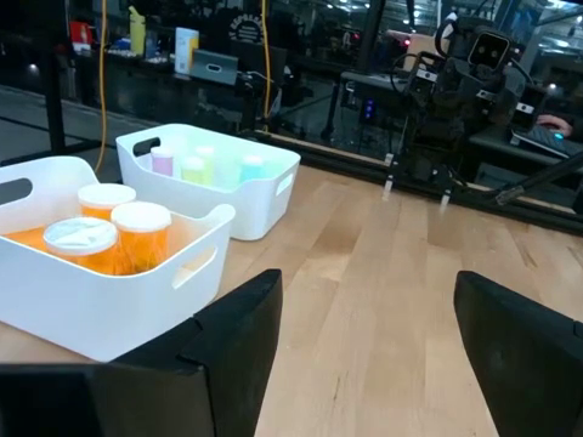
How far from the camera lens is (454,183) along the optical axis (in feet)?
2.364

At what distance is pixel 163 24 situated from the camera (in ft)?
8.034

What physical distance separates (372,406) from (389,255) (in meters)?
0.238

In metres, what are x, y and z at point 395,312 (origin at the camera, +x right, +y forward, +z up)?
(0.105, 0.387, -0.095)

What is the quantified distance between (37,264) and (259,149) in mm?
335

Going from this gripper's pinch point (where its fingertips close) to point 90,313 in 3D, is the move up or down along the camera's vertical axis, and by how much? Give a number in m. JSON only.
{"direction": "down", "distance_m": 0.043}

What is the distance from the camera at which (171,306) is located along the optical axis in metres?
0.299

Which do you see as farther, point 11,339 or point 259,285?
point 11,339

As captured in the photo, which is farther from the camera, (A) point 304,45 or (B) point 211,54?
(A) point 304,45

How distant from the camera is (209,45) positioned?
2.328 metres

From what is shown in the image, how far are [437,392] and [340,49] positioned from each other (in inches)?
103.09

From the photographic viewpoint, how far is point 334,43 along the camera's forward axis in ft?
8.477

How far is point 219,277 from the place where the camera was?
353mm

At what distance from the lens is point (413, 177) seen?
2.350ft

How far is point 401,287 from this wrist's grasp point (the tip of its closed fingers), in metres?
0.343

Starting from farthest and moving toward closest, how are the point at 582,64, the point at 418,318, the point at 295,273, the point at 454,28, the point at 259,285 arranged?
the point at 582,64, the point at 454,28, the point at 295,273, the point at 418,318, the point at 259,285

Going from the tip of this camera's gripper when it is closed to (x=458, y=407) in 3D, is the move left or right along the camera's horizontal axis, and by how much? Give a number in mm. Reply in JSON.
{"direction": "right", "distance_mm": 107}

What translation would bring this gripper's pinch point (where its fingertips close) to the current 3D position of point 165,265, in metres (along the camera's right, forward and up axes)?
(-0.105, 0.165, -0.011)

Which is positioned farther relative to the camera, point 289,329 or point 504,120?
point 504,120

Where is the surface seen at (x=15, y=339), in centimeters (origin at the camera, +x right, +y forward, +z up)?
(-19.6, 30.0, -8.6)

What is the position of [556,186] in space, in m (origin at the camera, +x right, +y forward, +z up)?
(0.581, 0.801, 0.071)

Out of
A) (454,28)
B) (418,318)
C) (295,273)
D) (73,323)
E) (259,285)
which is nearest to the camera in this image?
(259,285)

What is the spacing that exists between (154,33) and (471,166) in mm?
1987

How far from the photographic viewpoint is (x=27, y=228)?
0.378 metres

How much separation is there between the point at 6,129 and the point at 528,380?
3399mm

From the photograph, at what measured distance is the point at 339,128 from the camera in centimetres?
265.9

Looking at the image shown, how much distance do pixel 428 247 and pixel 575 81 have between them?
8.885 ft
